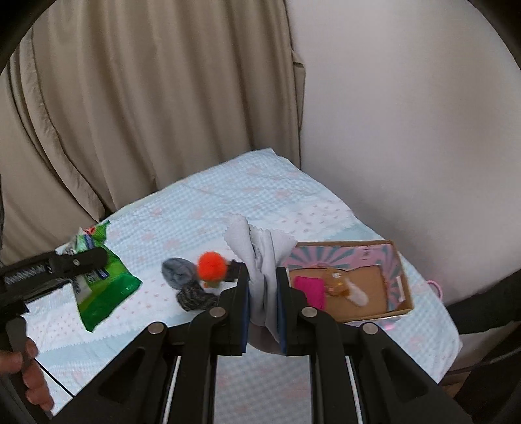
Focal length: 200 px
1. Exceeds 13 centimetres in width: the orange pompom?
Nope
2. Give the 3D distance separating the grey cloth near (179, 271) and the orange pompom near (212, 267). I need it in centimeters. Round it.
Approximately 8 centimetres
